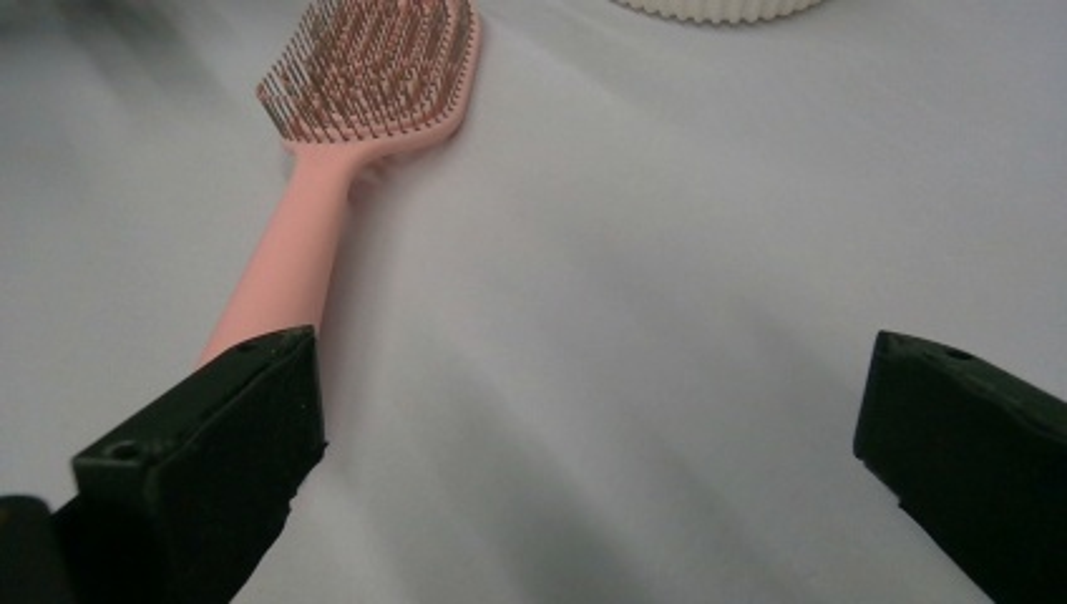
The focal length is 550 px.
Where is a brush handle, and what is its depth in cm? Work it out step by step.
Location: (280, 295)
Endpoints: (257, 249), (328, 282)
Size in the image = √((328 − 257)² + (282 − 249)²) = 78 px
Physical size ≈ 2.3 cm
Depth = focal length × physical size / size in the image = 550 × 2.3 / 78 = 16.2 cm
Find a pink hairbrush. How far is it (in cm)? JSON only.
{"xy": [366, 86], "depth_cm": 21.5}
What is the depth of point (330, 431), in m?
0.151
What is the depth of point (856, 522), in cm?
12.3
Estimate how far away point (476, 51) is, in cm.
23.4
